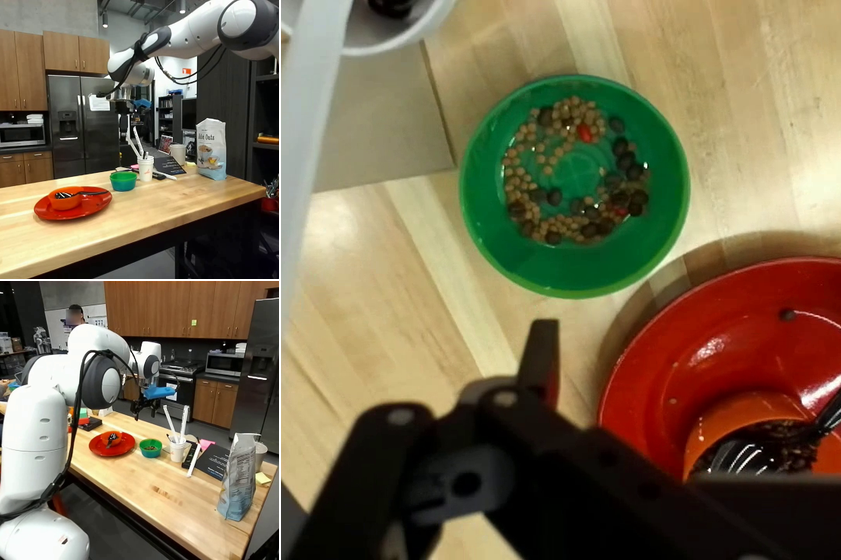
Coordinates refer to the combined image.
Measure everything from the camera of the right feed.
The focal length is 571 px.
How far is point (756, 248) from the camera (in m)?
0.377
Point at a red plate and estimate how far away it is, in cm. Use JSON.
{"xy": [736, 306], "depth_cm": 38.0}
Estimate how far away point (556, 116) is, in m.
0.318
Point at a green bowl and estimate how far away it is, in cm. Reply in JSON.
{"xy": [573, 269], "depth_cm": 34.0}
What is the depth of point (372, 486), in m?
0.088
